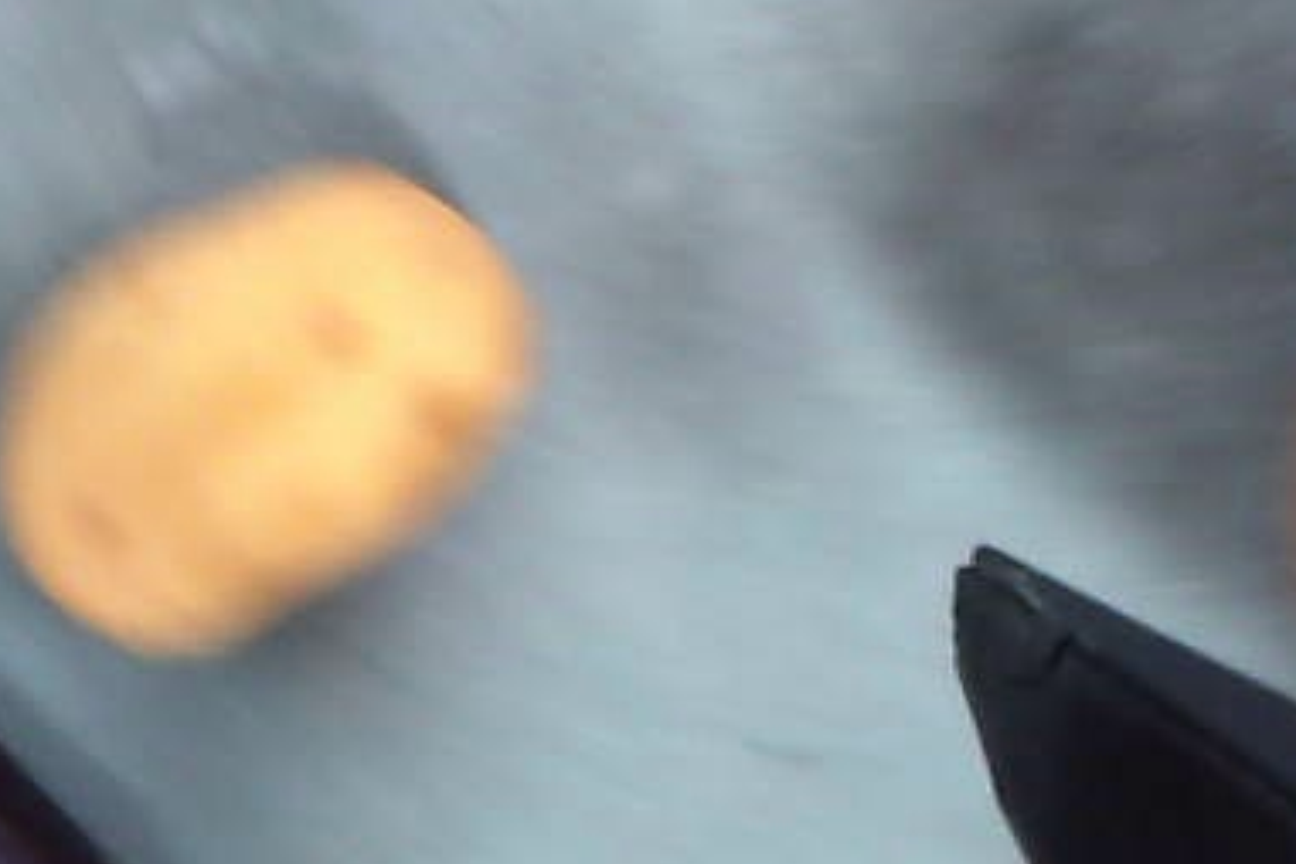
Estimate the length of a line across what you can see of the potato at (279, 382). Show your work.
Physical span ≈ 9.4 cm
Edges: (12, 542), (497, 253)
Apparent span = sqrt((497 - 12)^2 + (542 - 253)^2) = 565 px
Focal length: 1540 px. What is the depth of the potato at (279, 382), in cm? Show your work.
Distance = focal length * physical span / apparent span = 1540 * 9.4 / 565 = 25.6 cm
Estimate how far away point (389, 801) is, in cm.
27.5
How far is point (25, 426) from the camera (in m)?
0.253
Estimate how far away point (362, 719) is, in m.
0.279
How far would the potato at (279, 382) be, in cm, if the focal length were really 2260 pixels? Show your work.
Distance = focal length * physical span / apparent span = 2260 * 9.4 / 565 = 37.6 cm
